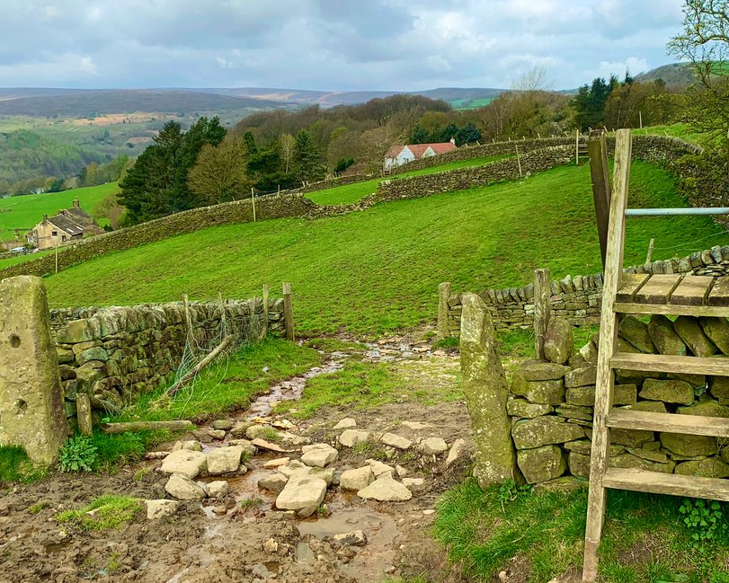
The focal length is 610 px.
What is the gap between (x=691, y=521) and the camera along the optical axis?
4857 mm

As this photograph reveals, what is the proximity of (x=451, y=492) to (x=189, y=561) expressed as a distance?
276cm

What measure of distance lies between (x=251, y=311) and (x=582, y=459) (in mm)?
10781

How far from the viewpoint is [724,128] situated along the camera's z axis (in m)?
16.6

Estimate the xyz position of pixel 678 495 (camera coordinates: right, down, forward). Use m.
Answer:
(2.58, 1.68, 4.85)

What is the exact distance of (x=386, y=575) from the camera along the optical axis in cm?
566

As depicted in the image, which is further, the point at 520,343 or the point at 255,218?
the point at 255,218

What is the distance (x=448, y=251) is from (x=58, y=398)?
17381mm

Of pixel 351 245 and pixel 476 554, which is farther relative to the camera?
pixel 351 245

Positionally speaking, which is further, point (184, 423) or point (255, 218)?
point (255, 218)

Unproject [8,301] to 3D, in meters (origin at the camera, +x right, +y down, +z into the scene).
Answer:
(-4.51, 0.13, 7.93)

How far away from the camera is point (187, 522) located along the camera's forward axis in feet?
22.0

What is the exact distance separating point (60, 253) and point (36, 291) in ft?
113

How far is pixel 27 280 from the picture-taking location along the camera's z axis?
7.88 m

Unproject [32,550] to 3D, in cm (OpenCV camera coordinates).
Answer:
(-323, 253, 608)

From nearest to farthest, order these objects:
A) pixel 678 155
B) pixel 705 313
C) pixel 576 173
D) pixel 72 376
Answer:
pixel 705 313 → pixel 72 376 → pixel 678 155 → pixel 576 173

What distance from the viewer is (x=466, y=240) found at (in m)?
24.5

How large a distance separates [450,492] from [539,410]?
1516 millimetres

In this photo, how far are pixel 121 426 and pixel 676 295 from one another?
761cm

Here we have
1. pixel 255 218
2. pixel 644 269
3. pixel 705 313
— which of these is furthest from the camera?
pixel 255 218

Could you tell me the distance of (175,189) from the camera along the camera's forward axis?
5526 centimetres

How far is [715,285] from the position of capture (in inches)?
203

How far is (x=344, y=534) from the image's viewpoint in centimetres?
637
